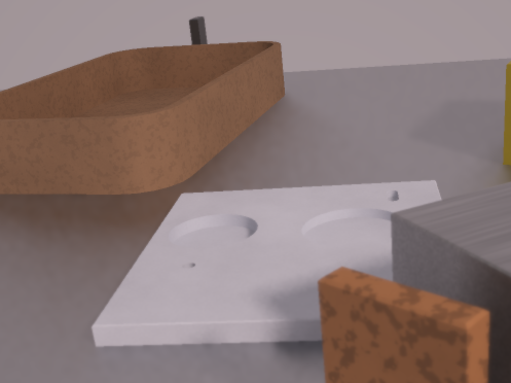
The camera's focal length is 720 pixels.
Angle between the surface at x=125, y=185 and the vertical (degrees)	0
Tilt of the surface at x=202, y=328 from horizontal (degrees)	89
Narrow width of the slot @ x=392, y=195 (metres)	0.005
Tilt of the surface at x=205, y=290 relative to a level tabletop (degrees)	0
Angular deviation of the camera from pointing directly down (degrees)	72
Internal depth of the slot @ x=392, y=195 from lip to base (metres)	0.003
